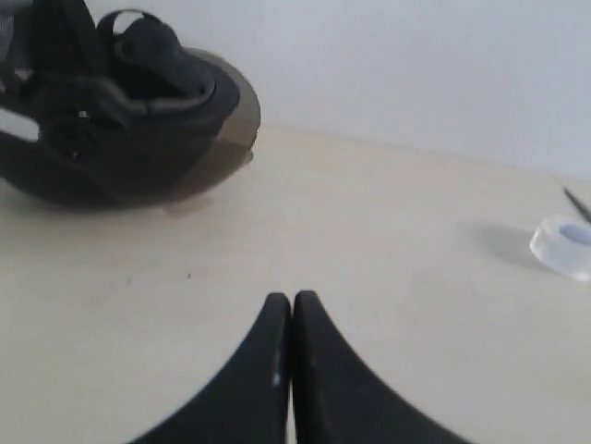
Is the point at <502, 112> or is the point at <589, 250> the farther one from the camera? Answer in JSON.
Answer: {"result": "point at <502, 112>"}
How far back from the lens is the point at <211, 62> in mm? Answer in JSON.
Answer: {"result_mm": 497}
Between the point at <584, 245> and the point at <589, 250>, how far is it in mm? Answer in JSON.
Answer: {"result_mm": 7}
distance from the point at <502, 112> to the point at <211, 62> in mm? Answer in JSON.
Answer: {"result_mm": 407}
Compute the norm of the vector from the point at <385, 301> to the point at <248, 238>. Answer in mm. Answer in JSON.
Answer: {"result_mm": 144}
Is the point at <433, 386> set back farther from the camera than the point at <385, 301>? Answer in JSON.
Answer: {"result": false}
